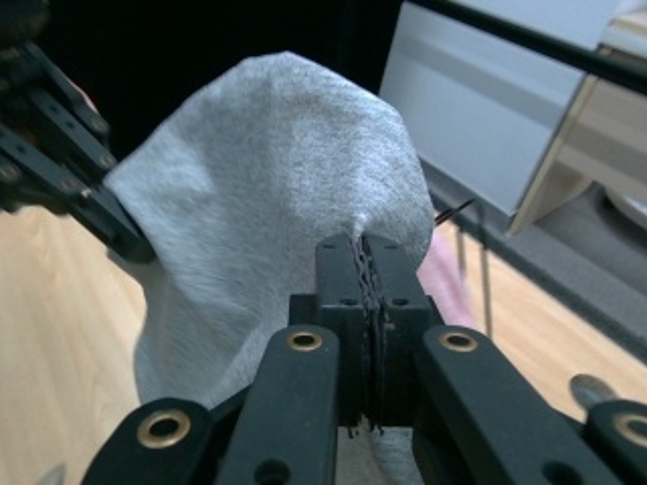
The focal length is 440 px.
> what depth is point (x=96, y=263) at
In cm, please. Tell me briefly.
About 47.9 cm.
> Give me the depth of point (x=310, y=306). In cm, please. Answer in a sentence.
Point (x=310, y=306) sits about 8.9 cm away.
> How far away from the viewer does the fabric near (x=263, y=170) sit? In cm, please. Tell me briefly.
Around 16.3 cm.
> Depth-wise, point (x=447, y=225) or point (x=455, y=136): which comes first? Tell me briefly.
Looks like point (x=447, y=225).
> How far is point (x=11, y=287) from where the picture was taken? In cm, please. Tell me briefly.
About 44.1 cm.
